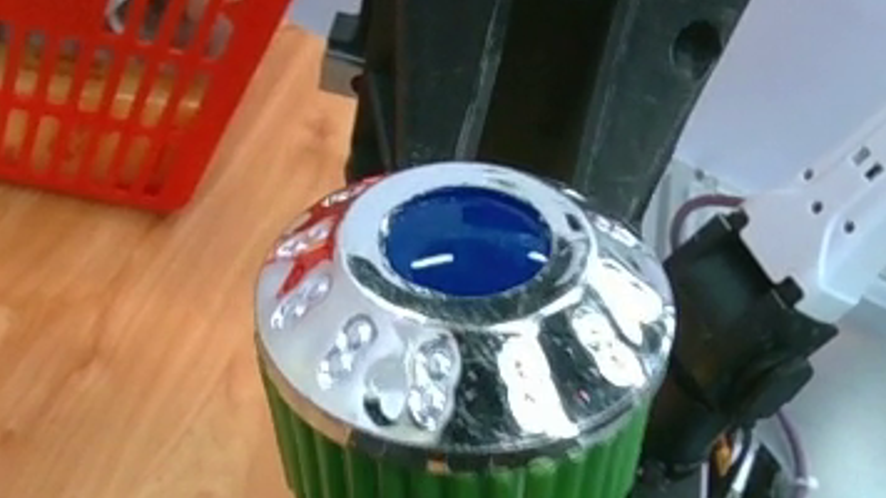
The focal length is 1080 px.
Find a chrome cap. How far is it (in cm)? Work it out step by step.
Pixel: (464, 302)
Edge pixels: (257, 314), (673, 314)
Size in the image = 673 - 257 = 416 px
Real size ≈ 4.0 cm
Depth = focal length * real size / size in the image = 1080 * 4.0 / 416 = 10.4 cm
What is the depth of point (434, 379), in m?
0.095
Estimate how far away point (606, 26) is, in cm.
17.9
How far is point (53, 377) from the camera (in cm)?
50.0
